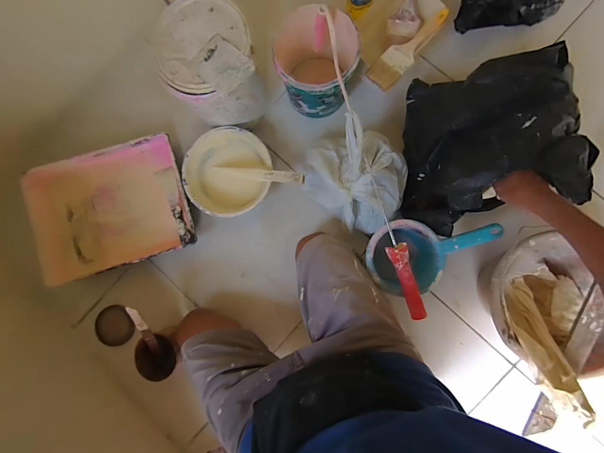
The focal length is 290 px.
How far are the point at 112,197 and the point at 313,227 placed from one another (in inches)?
19.95

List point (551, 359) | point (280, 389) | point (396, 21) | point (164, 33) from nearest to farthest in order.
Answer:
1. point (280, 389)
2. point (551, 359)
3. point (164, 33)
4. point (396, 21)

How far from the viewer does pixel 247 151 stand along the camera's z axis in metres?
0.683

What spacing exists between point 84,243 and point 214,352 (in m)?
0.499

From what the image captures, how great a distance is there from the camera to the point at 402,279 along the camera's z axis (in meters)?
0.528

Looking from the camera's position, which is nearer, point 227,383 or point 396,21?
point 227,383

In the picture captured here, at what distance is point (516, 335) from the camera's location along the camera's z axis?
499 millimetres

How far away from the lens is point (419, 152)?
1.969 feet

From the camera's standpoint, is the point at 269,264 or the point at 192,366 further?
the point at 269,264

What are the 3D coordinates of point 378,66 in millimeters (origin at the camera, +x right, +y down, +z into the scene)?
(155, -324, 583)

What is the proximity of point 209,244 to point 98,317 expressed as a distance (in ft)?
1.110

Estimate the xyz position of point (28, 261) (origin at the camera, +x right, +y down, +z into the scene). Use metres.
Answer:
(-0.855, 0.108, 0.902)

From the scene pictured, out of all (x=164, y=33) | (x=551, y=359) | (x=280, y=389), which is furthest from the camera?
(x=164, y=33)

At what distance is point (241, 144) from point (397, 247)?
419mm

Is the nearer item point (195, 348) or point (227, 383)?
point (227, 383)

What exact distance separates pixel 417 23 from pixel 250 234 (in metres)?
0.607

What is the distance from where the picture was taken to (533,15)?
2.116 feet

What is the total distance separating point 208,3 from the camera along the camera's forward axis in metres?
0.521

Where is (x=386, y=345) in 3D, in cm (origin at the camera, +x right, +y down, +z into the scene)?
(13.7, 19.1, 46.4)

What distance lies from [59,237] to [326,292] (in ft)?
2.216

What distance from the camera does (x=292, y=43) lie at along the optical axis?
0.608 m

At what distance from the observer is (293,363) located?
1.667 feet

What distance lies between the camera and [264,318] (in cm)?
68.1
